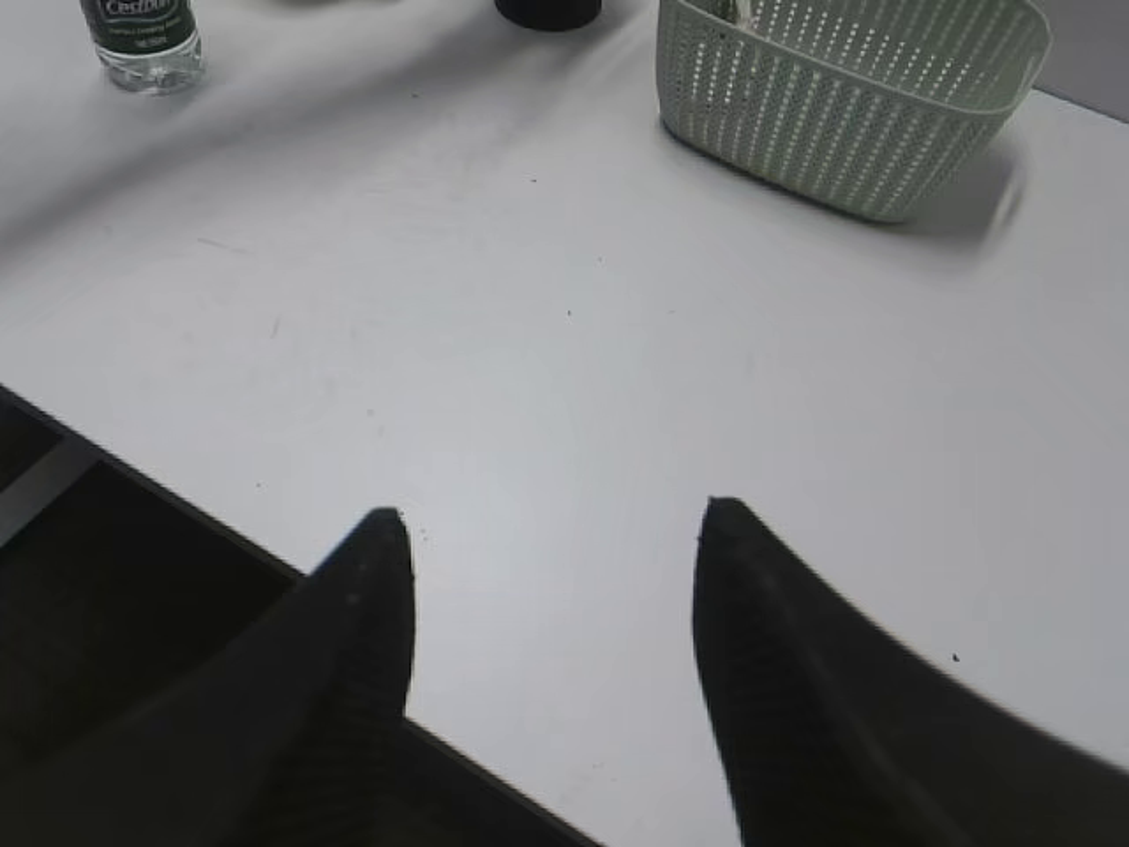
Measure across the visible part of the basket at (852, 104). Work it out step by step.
Real size ~ 19.0 cm
Edges: (662, 111), (1013, 111)
Apparent size = 1013 - 662 = 351 px
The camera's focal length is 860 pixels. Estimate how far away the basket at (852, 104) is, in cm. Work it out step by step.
Depth = focal length * real size / apparent size = 860 * 19.0 / 351 = 46.6 cm
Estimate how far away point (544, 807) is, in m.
0.306
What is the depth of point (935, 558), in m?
0.374
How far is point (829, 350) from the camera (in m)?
0.441
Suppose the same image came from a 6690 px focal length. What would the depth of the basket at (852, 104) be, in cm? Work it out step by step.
Depth = focal length * real size / apparent size = 6690 * 19.0 / 351 = 362.1 cm
